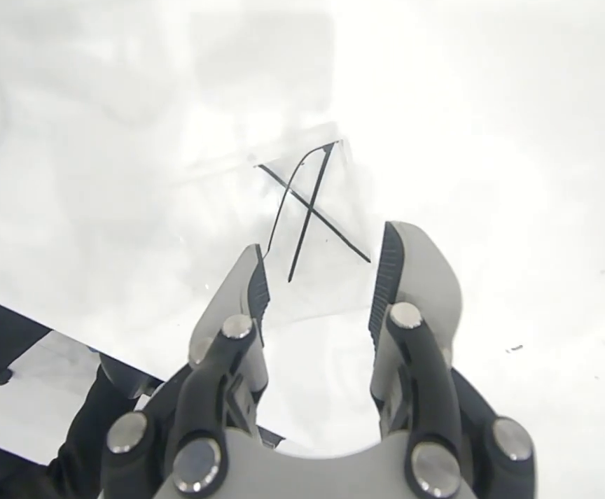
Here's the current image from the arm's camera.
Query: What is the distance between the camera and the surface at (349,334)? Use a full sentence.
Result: The surface at (349,334) appears at a camera distance of 9.2 inches.
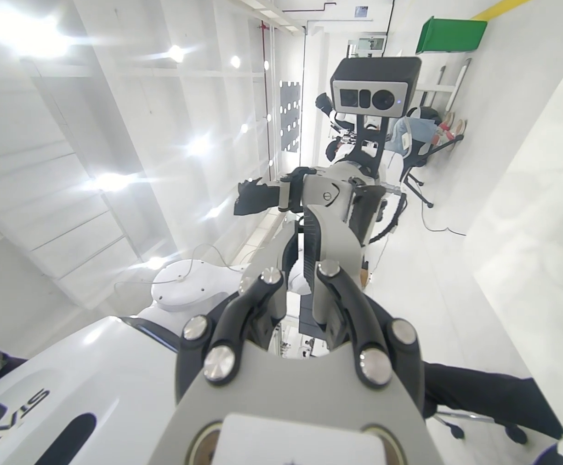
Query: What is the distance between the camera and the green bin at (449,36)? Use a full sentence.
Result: The green bin at (449,36) appears at a camera distance of 60.7 inches.
